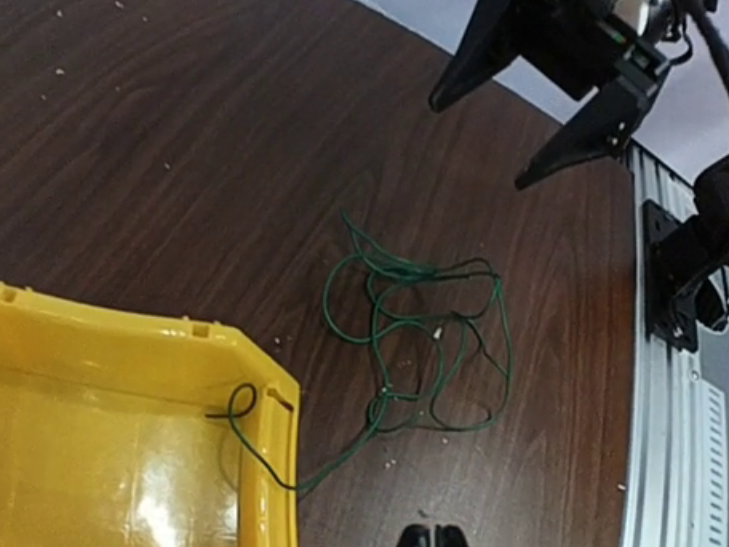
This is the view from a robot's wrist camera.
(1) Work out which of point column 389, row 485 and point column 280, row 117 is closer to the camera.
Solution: point column 389, row 485
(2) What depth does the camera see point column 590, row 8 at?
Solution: 197 millimeters
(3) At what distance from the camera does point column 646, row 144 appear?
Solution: 645 millimeters
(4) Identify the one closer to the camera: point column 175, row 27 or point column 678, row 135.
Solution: point column 175, row 27
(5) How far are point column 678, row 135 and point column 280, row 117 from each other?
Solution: 523 millimeters
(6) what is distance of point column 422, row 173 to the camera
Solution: 452 millimeters
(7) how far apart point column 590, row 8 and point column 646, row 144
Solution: 535 millimeters
